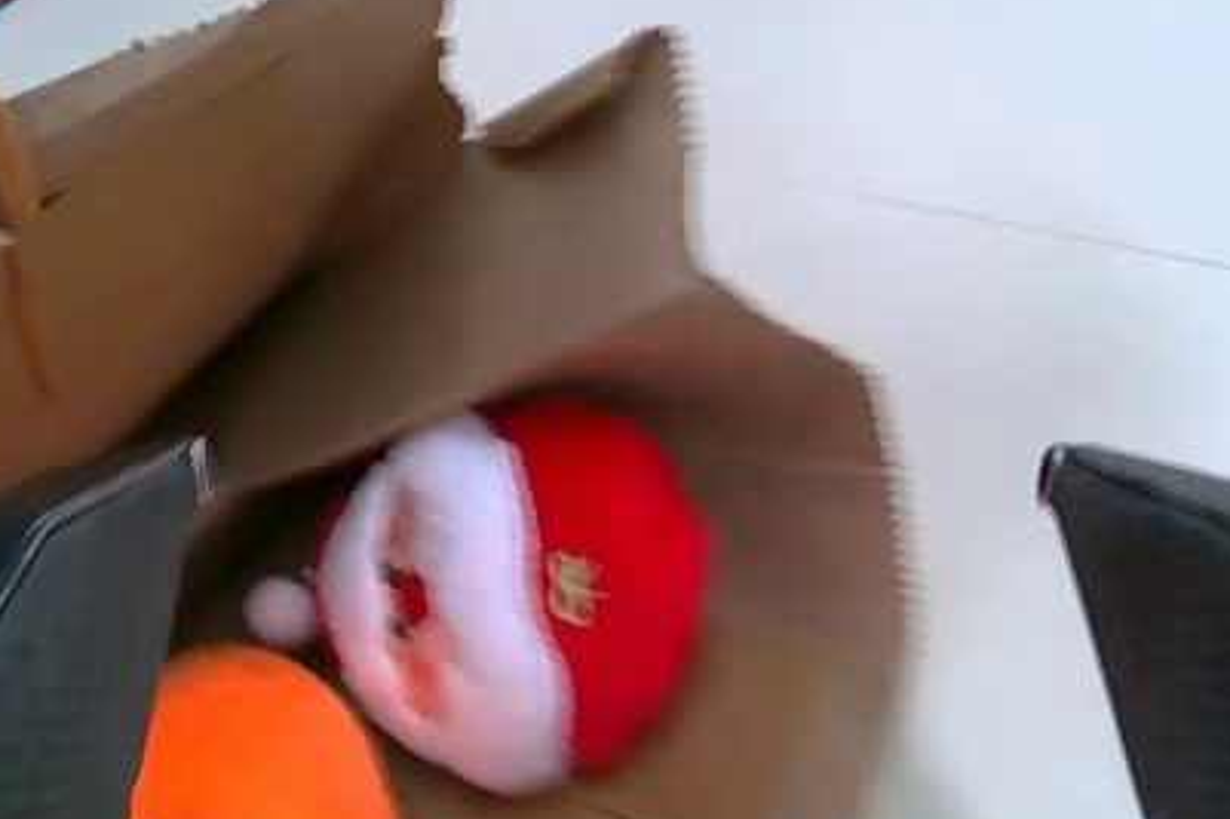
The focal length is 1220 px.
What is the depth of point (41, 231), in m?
0.16
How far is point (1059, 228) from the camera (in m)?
0.27
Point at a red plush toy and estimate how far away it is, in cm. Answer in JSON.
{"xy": [510, 575], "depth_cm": 18.5}
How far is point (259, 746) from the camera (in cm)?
16.8
